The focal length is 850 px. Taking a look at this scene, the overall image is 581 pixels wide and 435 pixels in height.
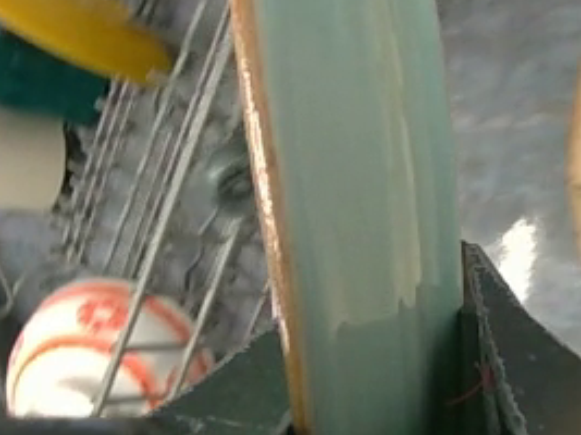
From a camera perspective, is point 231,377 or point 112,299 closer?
point 231,377

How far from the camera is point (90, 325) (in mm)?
458

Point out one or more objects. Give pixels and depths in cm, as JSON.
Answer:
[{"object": "dark green mug", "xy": [14, 68], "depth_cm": 61.7}]

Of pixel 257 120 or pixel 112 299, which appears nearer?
pixel 257 120

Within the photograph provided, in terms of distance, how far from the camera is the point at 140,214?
23.86 inches

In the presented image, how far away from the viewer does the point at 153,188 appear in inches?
23.40

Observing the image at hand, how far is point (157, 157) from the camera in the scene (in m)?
0.594

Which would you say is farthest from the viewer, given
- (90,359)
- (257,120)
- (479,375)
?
(90,359)

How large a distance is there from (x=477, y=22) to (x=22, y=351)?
11.38 inches

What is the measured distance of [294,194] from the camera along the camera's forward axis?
74 mm

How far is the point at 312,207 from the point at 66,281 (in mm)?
650

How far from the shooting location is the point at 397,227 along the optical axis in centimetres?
8.5

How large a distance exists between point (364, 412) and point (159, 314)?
39.6 cm

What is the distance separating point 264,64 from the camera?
0.072 metres

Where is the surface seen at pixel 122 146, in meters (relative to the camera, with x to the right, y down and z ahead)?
(-0.119, -0.053, 0.640)

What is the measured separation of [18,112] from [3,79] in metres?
0.072

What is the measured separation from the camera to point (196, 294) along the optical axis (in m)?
0.532

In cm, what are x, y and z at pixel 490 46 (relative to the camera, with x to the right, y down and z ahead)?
(8.5, -7.3, 35.0)
